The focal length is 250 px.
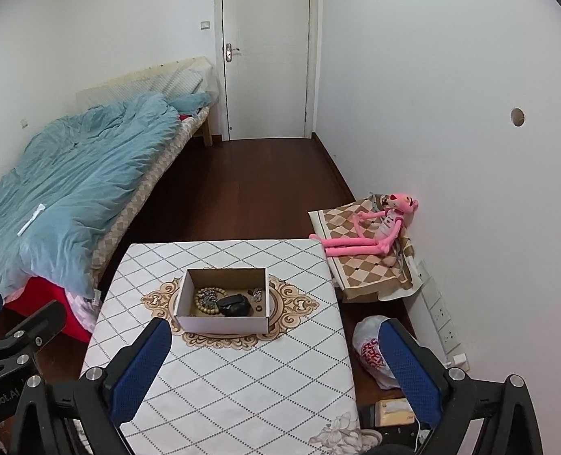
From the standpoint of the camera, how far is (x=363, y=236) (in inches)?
40.43

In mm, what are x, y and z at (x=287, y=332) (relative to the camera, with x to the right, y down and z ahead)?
(16, 212, 475)

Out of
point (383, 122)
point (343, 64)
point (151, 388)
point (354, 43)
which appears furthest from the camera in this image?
point (343, 64)

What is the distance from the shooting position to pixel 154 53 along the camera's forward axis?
1.736 m

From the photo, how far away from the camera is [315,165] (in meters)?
2.054

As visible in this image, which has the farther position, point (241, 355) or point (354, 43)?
point (354, 43)

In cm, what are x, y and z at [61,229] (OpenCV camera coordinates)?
(-60.6, -1.2, 49.7)

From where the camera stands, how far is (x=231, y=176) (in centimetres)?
188.2

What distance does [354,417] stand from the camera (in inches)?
13.20

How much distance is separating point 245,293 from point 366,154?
3.561 feet

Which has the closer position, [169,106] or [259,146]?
[169,106]

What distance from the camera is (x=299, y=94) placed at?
7.361 ft

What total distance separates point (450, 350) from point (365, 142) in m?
1.100

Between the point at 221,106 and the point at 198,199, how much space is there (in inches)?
46.93

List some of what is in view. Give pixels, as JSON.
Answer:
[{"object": "white plastic bag", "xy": [374, 351]}]

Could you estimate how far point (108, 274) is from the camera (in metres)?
0.780

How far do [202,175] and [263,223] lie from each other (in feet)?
2.635

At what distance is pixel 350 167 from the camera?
157.6 centimetres
